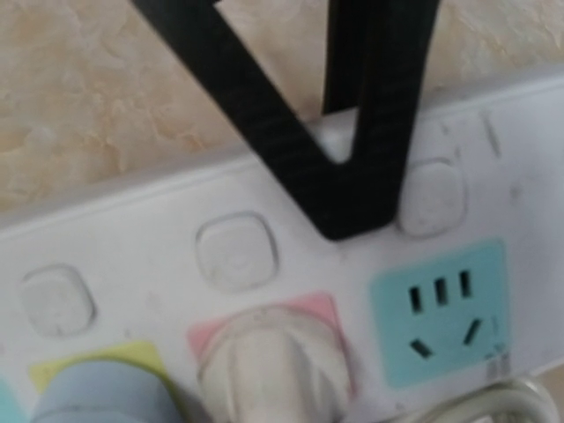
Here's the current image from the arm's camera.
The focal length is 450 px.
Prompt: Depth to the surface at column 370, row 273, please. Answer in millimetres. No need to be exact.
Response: approx. 95 millimetres

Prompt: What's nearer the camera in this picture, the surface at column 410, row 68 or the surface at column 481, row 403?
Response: the surface at column 410, row 68

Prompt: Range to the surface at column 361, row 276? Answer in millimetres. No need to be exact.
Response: approx. 95 millimetres

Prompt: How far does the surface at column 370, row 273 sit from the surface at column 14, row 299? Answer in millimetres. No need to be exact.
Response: approx. 79 millimetres

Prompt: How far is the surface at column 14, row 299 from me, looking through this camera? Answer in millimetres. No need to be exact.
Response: approx. 90 millimetres

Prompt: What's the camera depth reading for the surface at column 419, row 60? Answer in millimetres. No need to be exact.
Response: approx. 75 millimetres

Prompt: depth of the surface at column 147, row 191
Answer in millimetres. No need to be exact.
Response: approx. 86 millimetres

